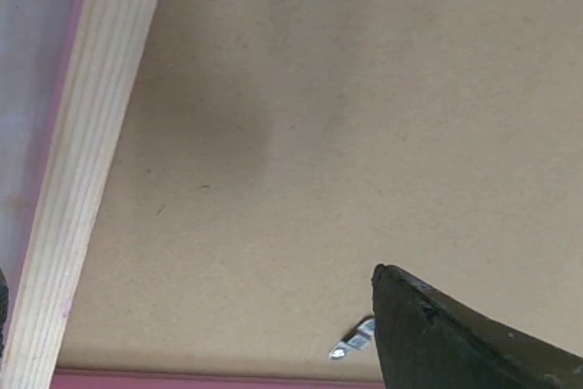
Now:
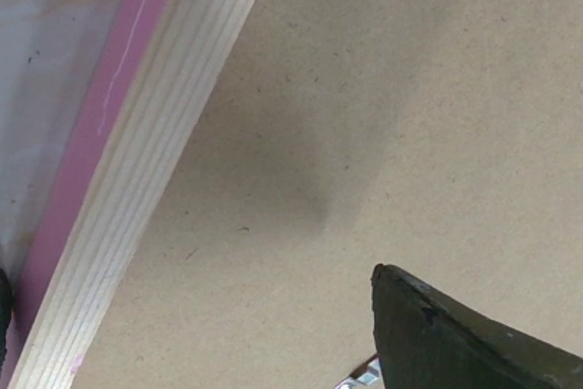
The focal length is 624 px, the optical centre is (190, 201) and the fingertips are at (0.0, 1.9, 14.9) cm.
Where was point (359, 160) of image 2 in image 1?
[303, 120]
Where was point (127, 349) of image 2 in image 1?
[115, 303]
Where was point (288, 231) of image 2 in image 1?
[248, 189]
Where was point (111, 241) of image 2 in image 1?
[78, 191]
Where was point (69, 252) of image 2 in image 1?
[44, 202]
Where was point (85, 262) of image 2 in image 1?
[59, 211]
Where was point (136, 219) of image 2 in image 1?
[96, 171]
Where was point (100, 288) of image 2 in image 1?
[76, 234]
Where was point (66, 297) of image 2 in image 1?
[48, 243]
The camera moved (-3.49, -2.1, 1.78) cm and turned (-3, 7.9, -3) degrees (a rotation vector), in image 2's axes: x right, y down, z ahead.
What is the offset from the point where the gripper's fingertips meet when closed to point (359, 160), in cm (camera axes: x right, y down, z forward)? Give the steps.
Same point in image 1: (303, 120)
Lens distortion: small
With the camera's turn undone = (303, 120) rotated by (3, -7.9, 3) degrees = (221, 92)
Disparity in x = 221 - 359 = -138 px
Pixels from centre = 221 - 190 = 31 px
Depth = (focal length * move right - pixels from centre * move ahead) / disparity = (624 * (-3.49) - 31 * 1.78) / (-138) = (-2177.76 - 55.18) / (-138) = -2232.94 / (-138) = 16.2 cm
Right of the camera = (x - centre x) * depth / focal length = (359 - 190) * 16.2 / 624 = 4.4 cm
Down from the camera = (y - centre y) * depth / focal length = (160 - 201) * 16.2 / 624 = -1.1 cm
From the fingertips = (right, down, depth) - fingertips = (4.4, -1.1, 16.2) - (0.0, 1.9, 14.9) = (4.4, -3.0, 1.3) cm
Between the fingers? no
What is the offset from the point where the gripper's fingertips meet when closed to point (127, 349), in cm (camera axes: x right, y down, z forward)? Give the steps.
Same point in image 1: (115, 303)
Lens distortion: small
With the camera's turn undone = (115, 303) rotated by (3, -7.9, 3) degrees = (22, 266)
Disparity in x = 22 - 127 = -105 px
Pixels from centre = 22 - 190 = -168 px
Depth = (focal length * move right - pixels from centre * move ahead) / disparity = (624 * (-3.49) - (-168) * 1.78) / (-105) = (-2177.76 - (-299.04)) / (-105) = -1878.72 / (-105) = 17.9 cm
Right of the camera = (x - centre x) * depth / focal length = (127 - 190) * 17.9 / 624 = -1.8 cm
Down from the camera = (y - centre y) * depth / focal length = (349 - 201) * 17.9 / 624 = 4.2 cm
From the fingertips = (right, down, depth) - fingertips = (-1.8, 4.2, 17.9) - (0.0, 1.9, 14.9) = (-1.8, 2.3, 3.0) cm
Between the fingers? no
